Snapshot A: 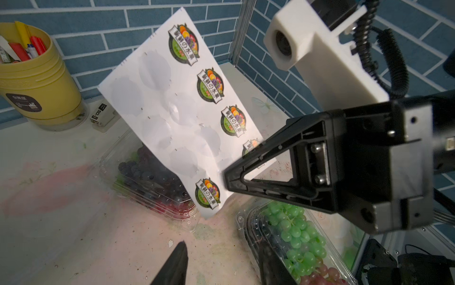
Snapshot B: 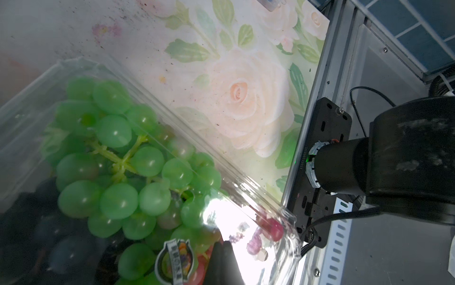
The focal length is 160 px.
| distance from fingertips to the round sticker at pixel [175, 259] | 28 mm |
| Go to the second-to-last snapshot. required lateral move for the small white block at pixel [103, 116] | left |
